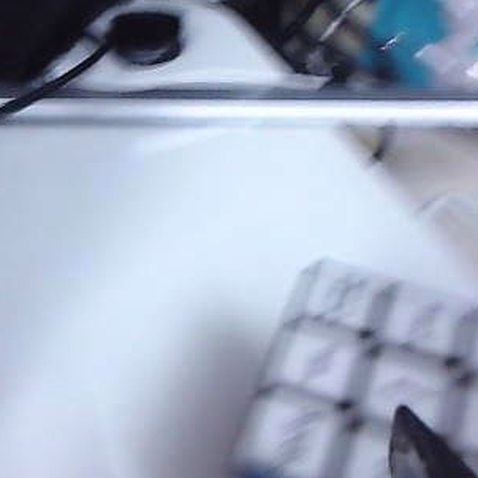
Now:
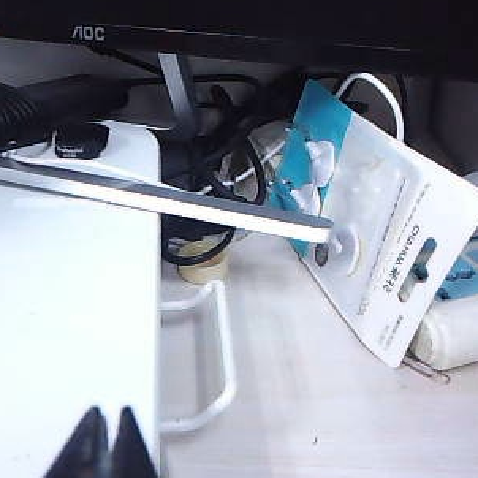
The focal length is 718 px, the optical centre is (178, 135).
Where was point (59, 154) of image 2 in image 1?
[138, 65]
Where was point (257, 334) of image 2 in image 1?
[470, 238]
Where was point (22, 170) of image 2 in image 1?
[110, 101]
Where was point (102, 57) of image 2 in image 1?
out of view
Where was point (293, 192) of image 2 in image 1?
[422, 52]
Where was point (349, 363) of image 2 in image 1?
out of view
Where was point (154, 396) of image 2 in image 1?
out of view
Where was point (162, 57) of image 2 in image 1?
out of view
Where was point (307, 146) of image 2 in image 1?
out of view
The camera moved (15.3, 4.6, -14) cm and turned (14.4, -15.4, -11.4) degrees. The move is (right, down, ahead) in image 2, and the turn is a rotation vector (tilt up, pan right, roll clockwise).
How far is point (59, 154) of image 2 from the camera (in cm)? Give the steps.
Match in image 1: (138, 65)
Lens distortion: small
Corrected for the turn = (138, 65) rotated by (-14.4, 15.4, 11.4) degrees = (330, 260)
Shift in x = 330 - 59 = 271 px
Pixels from centre = 330 - 178 = 152 px
Depth = (focal length × move right - pixels from centre × move ahead) / shift = (718 × 15.3 - 152 × (-14)) / 271 = (10985.4 - (-2128)) / 271 = 13113.4 / 271 = 48.4 cm
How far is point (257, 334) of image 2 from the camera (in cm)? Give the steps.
Match in image 1: (470, 238)
Lens distortion: small
Corrected for the turn = (470, 238) rotated by (-14.4, 15.4, 11.4) degrees = (715, 566)
Shift in x = 715 - 257 = 458 px
Pixels from centre = 715 - 178 = 537 px
Depth = (focal length × move right - pixels from centre × move ahead) / shift = (718 × 15.3 - 537 × (-14)) / 458 = (10985.4 - (-7518)) / 458 = 18503.4 / 458 = 40.4 cm
